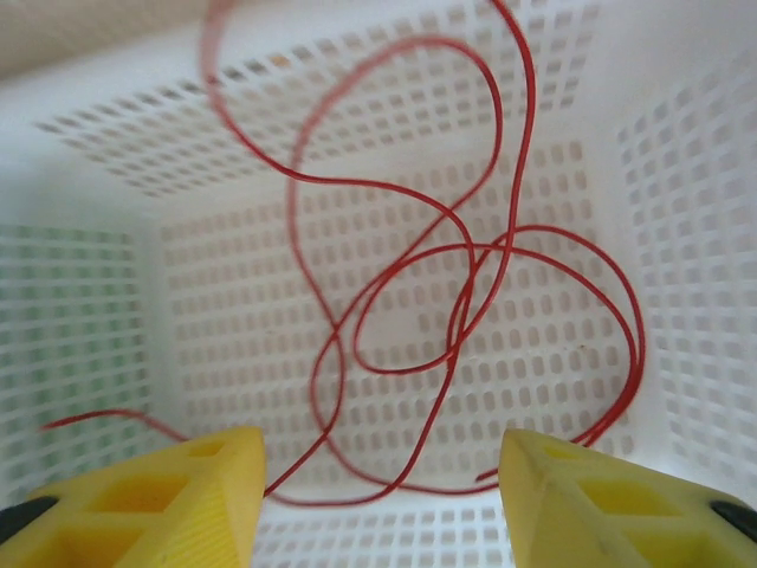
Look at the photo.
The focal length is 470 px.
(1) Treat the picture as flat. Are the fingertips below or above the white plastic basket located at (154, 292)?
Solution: Below.
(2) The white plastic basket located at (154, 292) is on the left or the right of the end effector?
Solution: Left.
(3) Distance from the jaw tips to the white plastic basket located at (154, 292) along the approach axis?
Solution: 7.2 in.
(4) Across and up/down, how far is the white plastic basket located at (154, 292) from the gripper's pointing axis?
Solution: Left by 5.5 in; down by 2.4 in.
